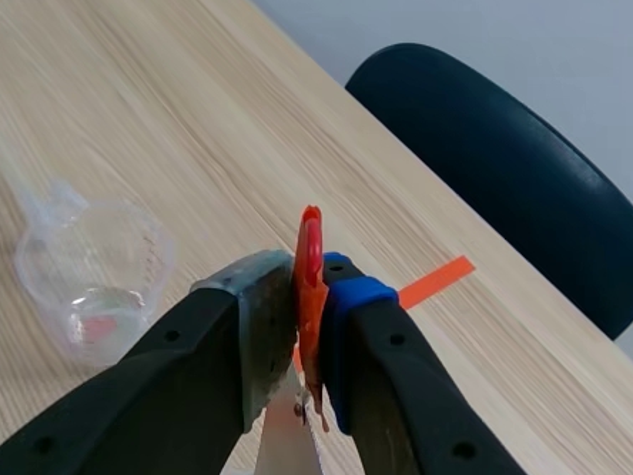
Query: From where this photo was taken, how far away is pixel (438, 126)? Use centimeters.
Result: 65.6
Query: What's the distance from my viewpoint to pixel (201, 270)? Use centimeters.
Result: 47.4
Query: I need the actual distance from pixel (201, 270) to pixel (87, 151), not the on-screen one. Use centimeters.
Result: 16.9
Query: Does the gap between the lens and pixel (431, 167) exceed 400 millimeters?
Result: yes
